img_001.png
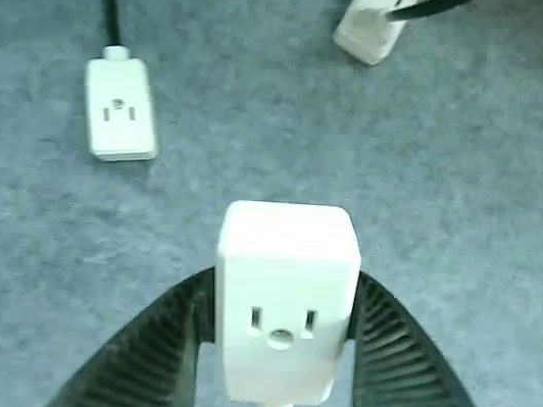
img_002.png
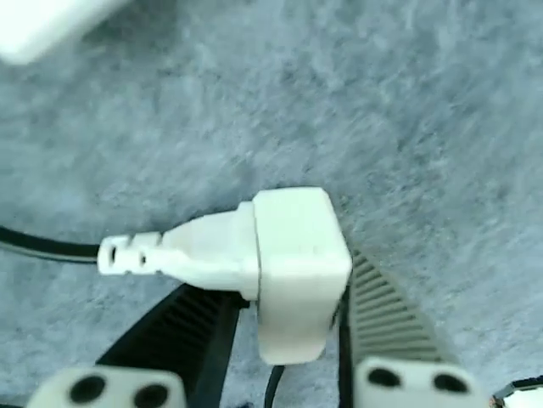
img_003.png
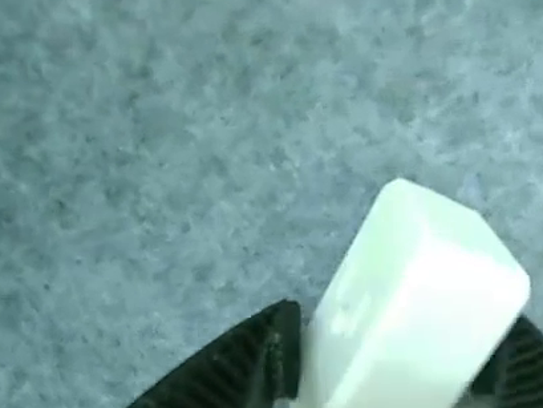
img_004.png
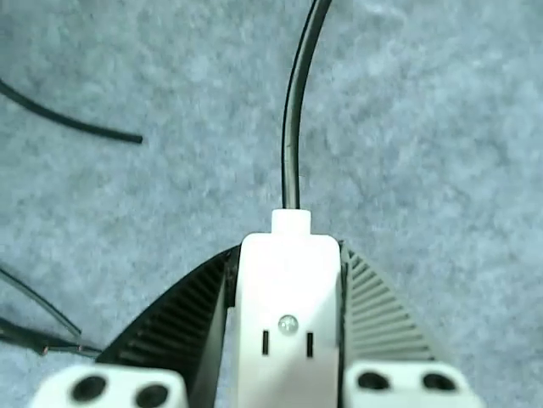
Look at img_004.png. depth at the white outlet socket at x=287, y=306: 10.3 cm
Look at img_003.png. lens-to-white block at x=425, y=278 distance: 8.9 cm
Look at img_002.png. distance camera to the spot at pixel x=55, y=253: 10.4 cm
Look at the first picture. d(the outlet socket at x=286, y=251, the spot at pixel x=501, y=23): 24.8 cm
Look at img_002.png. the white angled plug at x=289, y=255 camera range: 9.3 cm
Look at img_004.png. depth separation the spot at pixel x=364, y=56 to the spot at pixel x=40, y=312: 6.2 cm
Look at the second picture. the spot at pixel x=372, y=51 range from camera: 9.0 cm
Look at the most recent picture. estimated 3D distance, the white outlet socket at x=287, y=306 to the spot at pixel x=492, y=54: 11.0 cm
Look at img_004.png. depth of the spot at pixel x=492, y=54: 13.2 cm
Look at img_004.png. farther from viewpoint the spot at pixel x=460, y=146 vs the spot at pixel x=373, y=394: The spot at pixel x=460, y=146
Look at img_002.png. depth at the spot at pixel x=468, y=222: 13.0 cm
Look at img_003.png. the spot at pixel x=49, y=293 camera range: 14.1 cm
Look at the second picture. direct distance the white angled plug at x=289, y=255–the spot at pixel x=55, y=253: 6.4 cm
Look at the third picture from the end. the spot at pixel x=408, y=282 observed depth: 14.5 cm
